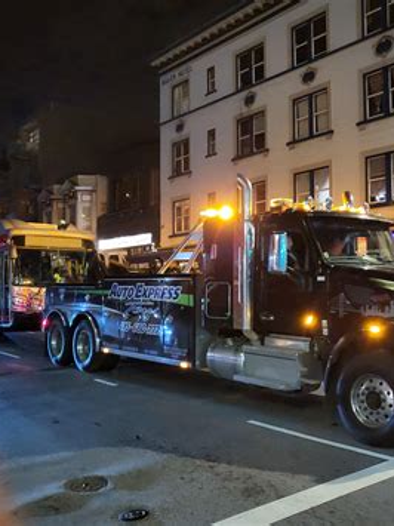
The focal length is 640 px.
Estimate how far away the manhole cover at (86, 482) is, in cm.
558.2
